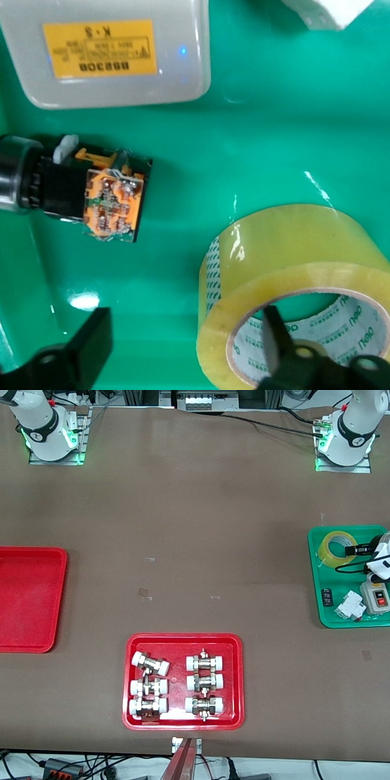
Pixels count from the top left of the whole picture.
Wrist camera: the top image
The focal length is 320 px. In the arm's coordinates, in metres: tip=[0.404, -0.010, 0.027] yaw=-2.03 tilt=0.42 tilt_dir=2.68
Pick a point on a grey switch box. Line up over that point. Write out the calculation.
Grey switch box: pixel (106, 48)
Going straight down, the gripper lands at: (190, 272)
Offset right in the image ~ -0.016 m
Offset up in the image ~ 0.128 m
Image right, in the arm's axes = (cos(yaw), sin(yaw)) = (cos(-2.03), sin(-2.03)) = (-0.443, -0.896)
Image up, in the arm's axes = (-sin(yaw), cos(yaw)) = (0.896, -0.443)
Move = offset right * image right + offset up * image up = -0.016 * (-0.443, -0.896) + 0.128 * (0.896, -0.443) = (0.122, -0.042) m
Goal = tip + move = (0.404, -0.010) + (0.122, -0.042) = (0.526, -0.052) m
Length of the move = sqrt(0.122**2 + (-0.042)**2) = 0.129 m
Lined up before the move (within 0.02 m)? 0.129 >= 0.02, so no
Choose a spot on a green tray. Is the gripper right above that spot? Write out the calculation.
Green tray: pixel (270, 122)
Going straight down, the gripper lands at: (190, 272)
Offset right in the image ~ 0.042 m
Offset up in the image ~ 0.092 m
Image right, in the arm's axes = (cos(yaw), sin(yaw)) = (cos(-2.03), sin(-2.03)) = (-0.443, -0.896)
Image up, in the arm's axes = (-sin(yaw), cos(yaw)) = (0.896, -0.443)
Move = offset right * image right + offset up * image up = 0.042 * (-0.443, -0.896) + 0.092 * (0.896, -0.443) = (0.064, -0.078) m
Goal = tip + move = (0.404, -0.010) + (0.064, -0.078) = (0.468, -0.088) m
Length of the move = sqrt(0.064**2 + (-0.078)**2) = 0.101 m
Lined up (within 0.02 m)? 0.101 >= 0.02, so no
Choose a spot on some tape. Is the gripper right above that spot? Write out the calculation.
Tape: pixel (302, 268)
Going straight down, the gripper lands at: (190, 272)
Offset right in the image ~ 0.051 m
Offset up in the image ~ 0.043 m
Image right, in the arm's axes = (cos(yaw), sin(yaw)) = (cos(-2.03), sin(-2.03)) = (-0.443, -0.896)
Image up, in the arm's axes = (-sin(yaw), cos(yaw)) = (0.896, -0.443)
Move = offset right * image right + offset up * image up = 0.051 * (-0.443, -0.896) + 0.043 * (0.896, -0.443) = (0.016, -0.065) m
Goal = tip + move = (0.404, -0.010) + (0.016, -0.065) = (0.420, -0.075) m
Length of the move = sqrt(0.016**2 + (-0.065)**2) = 0.067 m
Lined up (within 0.02 m)? 0.067 >= 0.02, so no
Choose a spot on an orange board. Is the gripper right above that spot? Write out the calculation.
Orange board: pixel (114, 201)
Going straight down, the gripper lands at: (190, 272)
Offset right in the image ~ -0.029 m
Offset up in the image ~ 0.067 m
Image right, in the arm's axes = (cos(yaw), sin(yaw)) = (cos(-2.03), sin(-2.03)) = (-0.443, -0.896)
Image up, in the arm's axes = (-sin(yaw), cos(yaw)) = (0.896, -0.443)
Move = offset right * image right + offset up * image up = -0.029 * (-0.443, -0.896) + 0.067 * (0.896, -0.443) = (0.073, -0.004) m
Goal = tip + move = (0.404, -0.010) + (0.073, -0.004) = (0.477, -0.014) m
Length of the move = sqrt(0.073**2 + (-0.004)**2) = 0.073 m
Lined up (within 0.02 m)? 0.073 >= 0.02, so no
